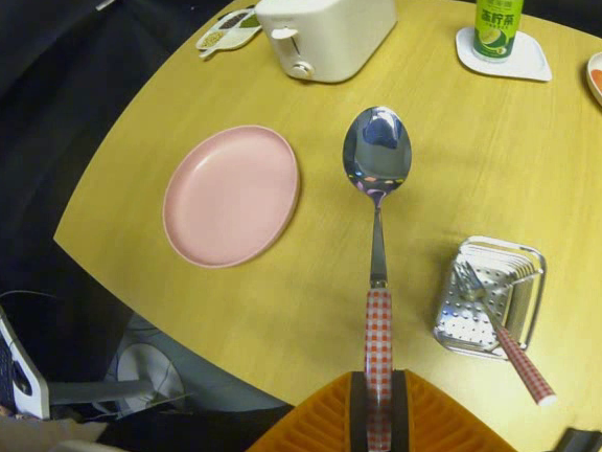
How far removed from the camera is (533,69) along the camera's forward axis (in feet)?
1.20

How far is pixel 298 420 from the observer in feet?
0.31

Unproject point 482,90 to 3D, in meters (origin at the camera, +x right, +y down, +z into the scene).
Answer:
(0.235, -0.221, 0.390)

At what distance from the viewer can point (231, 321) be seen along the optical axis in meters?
0.39

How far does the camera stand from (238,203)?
0.44 metres

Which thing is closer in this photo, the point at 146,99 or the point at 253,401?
the point at 146,99

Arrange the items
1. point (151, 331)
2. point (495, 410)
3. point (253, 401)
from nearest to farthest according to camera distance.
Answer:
point (495, 410) → point (253, 401) → point (151, 331)

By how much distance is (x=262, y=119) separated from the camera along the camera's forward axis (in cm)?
49.7

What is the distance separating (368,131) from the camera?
175 millimetres

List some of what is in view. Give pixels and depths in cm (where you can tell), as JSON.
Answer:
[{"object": "spoon", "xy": [377, 166], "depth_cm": 17.6}, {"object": "green bottle", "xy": [500, 10], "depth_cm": 29.5}, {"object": "wire cutlery holder", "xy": [491, 298]}, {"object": "white toaster", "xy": [327, 20], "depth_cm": 34.7}, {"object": "small dish", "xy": [227, 31], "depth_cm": 64.2}, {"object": "pink plate", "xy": [231, 194], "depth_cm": 45.2}]

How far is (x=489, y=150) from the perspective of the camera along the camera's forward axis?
0.35 m

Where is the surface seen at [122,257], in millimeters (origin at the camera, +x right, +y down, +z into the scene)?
(-287, 51, 491)

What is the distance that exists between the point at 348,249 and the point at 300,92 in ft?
0.97

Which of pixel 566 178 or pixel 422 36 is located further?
pixel 422 36

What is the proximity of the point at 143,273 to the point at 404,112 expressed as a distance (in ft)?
1.46

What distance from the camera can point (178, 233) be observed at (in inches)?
17.84

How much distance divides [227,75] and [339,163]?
34.5 cm

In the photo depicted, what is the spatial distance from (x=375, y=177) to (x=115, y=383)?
1411 mm
